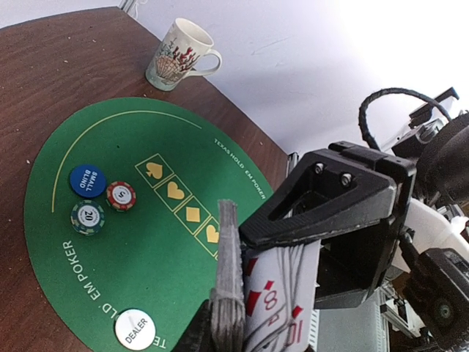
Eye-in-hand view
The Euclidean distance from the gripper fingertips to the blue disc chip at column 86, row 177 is 10.8 in.
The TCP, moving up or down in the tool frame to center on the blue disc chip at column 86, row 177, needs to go 0.8 in down.
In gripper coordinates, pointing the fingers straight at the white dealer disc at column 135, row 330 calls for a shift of 4.7 in to the left and 6.0 in down.
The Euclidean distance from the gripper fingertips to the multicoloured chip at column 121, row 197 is 9.9 in.
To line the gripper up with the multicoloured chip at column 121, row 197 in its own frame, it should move 6.2 in to the left and 2.0 in down.
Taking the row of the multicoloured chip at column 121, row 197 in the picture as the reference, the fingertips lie below it.
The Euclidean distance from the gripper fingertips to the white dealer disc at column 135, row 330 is 8.1 in.
